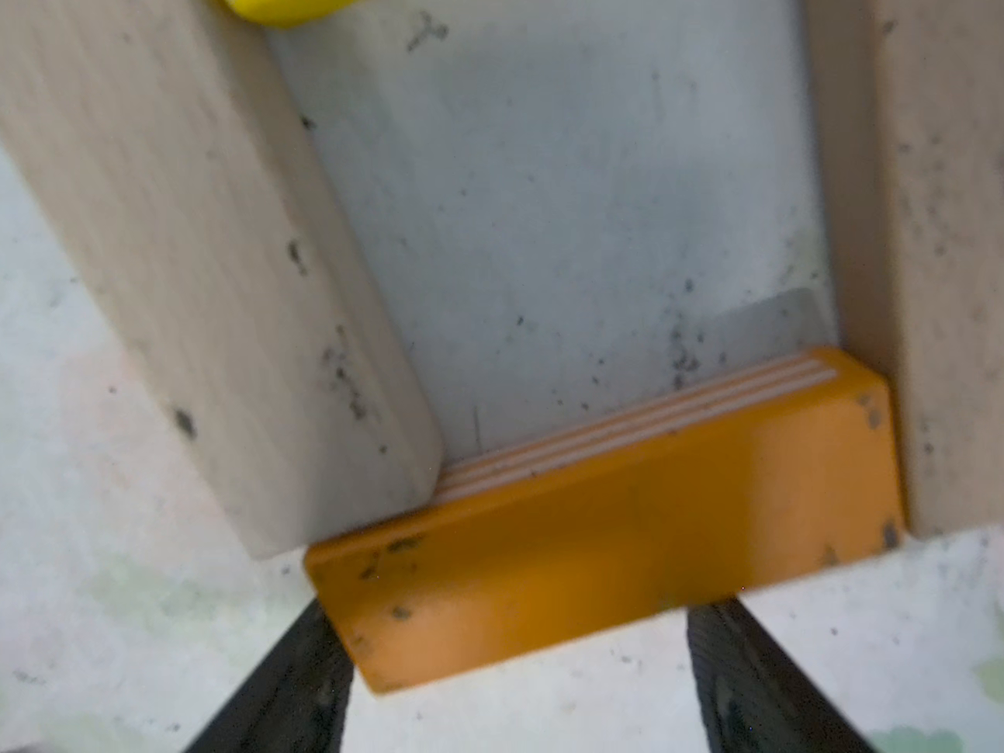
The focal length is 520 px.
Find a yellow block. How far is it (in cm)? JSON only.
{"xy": [727, 489], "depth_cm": 7.4}
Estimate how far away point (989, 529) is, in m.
0.094
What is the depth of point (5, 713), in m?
0.105
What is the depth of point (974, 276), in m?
0.067
